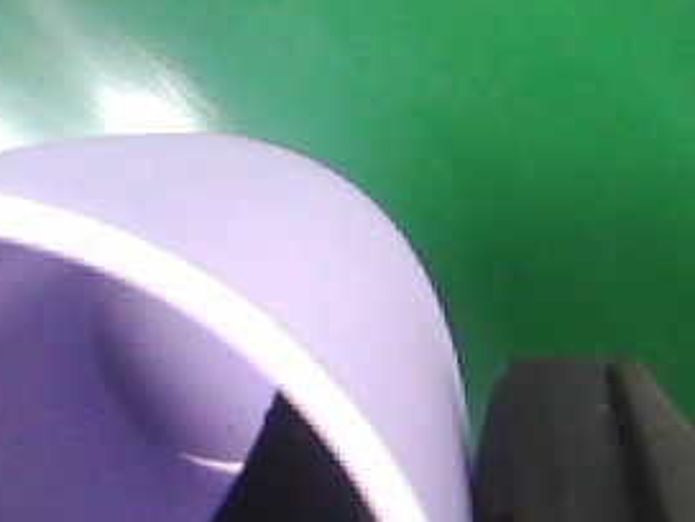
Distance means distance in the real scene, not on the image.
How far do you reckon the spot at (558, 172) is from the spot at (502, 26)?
3.5 cm

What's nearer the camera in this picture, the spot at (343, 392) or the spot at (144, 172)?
the spot at (343, 392)

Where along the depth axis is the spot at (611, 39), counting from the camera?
27.1 cm

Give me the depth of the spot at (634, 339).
26.8 cm

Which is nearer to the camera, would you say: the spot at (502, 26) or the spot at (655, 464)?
the spot at (655, 464)

